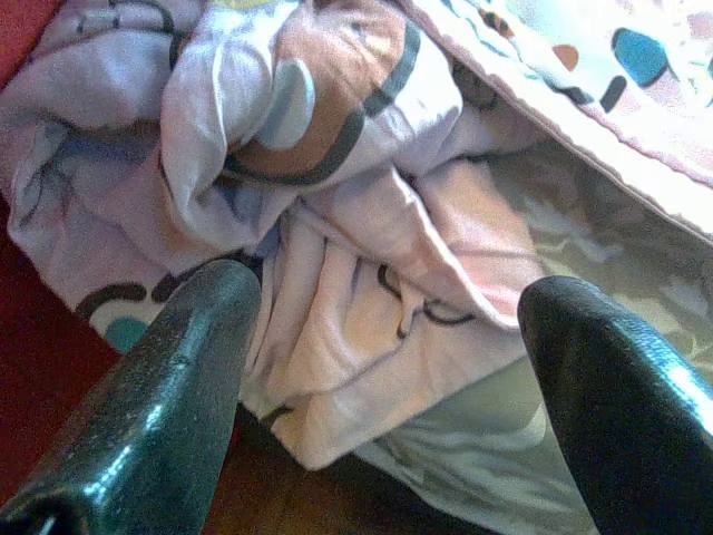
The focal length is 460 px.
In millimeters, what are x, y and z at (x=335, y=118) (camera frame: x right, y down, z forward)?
(-10, -61, 184)

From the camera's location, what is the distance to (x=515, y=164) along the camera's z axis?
1.046 feet

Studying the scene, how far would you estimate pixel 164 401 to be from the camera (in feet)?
0.194

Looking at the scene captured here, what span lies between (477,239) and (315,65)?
126 mm

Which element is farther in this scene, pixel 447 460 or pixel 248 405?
pixel 447 460

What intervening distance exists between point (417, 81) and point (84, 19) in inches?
6.59

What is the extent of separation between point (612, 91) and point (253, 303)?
33.1 centimetres

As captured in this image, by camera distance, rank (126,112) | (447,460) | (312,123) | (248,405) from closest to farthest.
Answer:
(312,123) → (126,112) → (248,405) → (447,460)

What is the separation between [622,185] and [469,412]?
15.3 centimetres

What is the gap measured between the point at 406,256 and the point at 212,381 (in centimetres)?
16.9

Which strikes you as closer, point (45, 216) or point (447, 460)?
point (45, 216)

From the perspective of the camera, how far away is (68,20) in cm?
22.1

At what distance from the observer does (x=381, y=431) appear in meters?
0.247

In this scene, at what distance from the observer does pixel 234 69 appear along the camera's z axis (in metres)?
0.166

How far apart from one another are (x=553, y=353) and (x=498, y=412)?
0.643 ft

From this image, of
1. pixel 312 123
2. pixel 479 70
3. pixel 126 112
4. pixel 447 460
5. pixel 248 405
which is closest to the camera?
pixel 312 123

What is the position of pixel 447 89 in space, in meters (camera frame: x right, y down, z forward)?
(0.044, -0.089, 0.225)

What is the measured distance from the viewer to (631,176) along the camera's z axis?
0.239 meters

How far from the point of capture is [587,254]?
11.38 inches

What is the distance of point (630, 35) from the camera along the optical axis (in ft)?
1.208

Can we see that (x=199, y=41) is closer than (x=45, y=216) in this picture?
Yes

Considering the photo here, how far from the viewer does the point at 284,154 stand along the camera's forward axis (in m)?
0.187

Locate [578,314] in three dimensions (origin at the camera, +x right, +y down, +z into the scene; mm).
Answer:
(39, 9, 79)
